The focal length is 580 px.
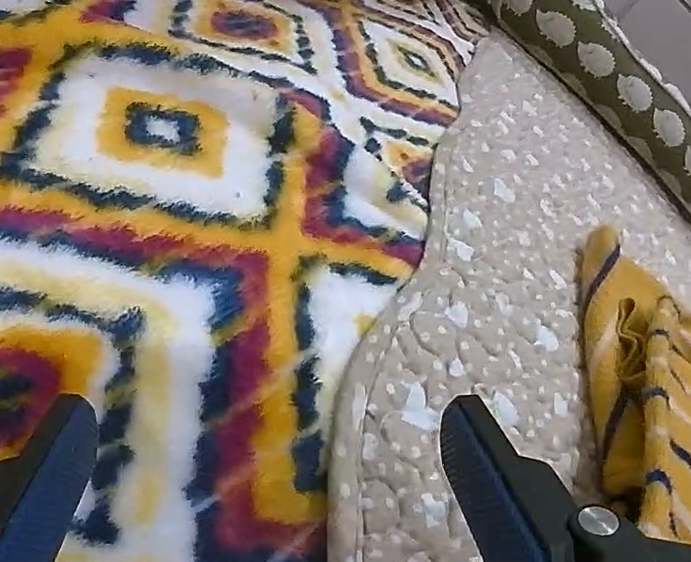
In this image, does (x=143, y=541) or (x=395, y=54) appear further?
(x=395, y=54)

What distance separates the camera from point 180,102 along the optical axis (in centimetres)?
21.4

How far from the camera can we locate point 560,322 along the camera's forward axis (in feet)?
0.900

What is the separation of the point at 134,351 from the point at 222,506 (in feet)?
0.157

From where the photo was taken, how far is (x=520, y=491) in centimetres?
8.5

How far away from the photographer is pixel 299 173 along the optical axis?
0.232 m

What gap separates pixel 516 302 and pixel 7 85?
0.764 feet

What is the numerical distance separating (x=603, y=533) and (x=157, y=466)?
10.6 centimetres

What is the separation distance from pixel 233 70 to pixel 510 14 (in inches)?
17.28

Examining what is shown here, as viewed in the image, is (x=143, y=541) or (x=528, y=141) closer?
(x=143, y=541)

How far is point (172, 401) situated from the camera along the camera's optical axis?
148 mm

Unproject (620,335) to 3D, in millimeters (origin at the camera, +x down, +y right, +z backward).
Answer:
(28, 136, -263)

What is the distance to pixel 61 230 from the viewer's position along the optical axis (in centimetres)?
15.6

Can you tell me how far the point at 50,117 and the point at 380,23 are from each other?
0.284m

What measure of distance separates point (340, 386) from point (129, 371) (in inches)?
2.68

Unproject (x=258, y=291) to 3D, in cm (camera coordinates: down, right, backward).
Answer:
(0.4, -2.8, -18.7)

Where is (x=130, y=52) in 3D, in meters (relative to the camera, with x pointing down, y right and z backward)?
(-0.090, -0.083, -0.203)

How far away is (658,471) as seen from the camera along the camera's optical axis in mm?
189

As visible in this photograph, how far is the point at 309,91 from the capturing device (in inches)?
10.63

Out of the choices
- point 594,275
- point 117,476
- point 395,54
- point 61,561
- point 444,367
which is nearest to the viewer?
point 61,561

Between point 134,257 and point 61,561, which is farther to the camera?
point 134,257

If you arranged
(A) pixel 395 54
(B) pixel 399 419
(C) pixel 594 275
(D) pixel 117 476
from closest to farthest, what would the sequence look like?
(D) pixel 117 476 < (B) pixel 399 419 < (C) pixel 594 275 < (A) pixel 395 54

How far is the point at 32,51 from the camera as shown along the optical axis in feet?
0.604
